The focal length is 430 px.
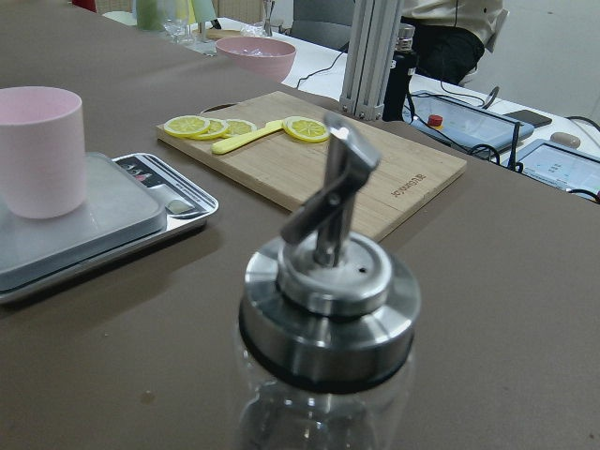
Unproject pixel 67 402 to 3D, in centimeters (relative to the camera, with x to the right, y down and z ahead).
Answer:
(-14.0, 10.8, 26.0)

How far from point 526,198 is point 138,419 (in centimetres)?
47.9

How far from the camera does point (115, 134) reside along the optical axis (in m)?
0.56

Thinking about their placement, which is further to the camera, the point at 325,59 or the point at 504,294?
the point at 325,59

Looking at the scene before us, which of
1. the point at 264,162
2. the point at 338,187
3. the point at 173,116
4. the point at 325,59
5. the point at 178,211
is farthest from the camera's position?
the point at 325,59

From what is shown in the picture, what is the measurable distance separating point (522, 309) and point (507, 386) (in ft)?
0.29

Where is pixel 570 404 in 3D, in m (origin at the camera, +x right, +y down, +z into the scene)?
(0.182, 0.122, 0.291)

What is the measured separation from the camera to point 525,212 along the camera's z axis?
496mm

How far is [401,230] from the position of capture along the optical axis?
44.3cm

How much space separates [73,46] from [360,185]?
96.5cm

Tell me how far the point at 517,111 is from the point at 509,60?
1386 mm

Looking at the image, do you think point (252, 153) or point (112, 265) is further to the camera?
point (252, 153)

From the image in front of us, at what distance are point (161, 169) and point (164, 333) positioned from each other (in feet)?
0.68

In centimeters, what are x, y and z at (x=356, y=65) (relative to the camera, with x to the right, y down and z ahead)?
(8.3, -23.7, 64.8)

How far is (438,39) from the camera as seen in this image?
1427 mm

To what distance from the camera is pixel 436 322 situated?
34.3cm

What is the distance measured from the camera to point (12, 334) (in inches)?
11.64

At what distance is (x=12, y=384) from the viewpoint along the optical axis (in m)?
0.27

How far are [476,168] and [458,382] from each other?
35.9 centimetres

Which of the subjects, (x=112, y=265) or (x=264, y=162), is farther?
(x=264, y=162)

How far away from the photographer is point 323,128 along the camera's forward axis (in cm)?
57.8

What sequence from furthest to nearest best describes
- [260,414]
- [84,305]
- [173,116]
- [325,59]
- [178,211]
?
[325,59] → [173,116] → [178,211] → [84,305] → [260,414]

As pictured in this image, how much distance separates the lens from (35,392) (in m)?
0.26
